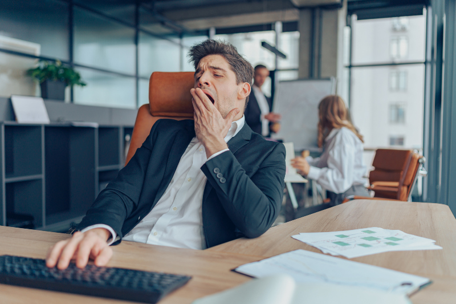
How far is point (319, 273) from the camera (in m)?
0.66
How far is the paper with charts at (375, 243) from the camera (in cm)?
89.6
